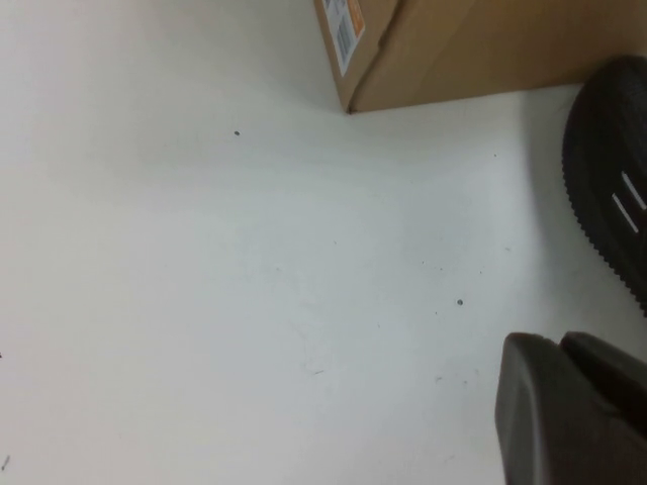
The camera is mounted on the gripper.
closer one (the point at (398, 254), the point at (605, 393)) - The point at (605, 393).
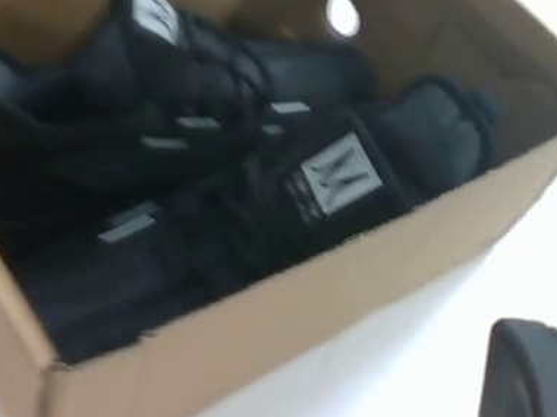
closer one (the point at (104, 329), the point at (547, 357)) - The point at (547, 357).
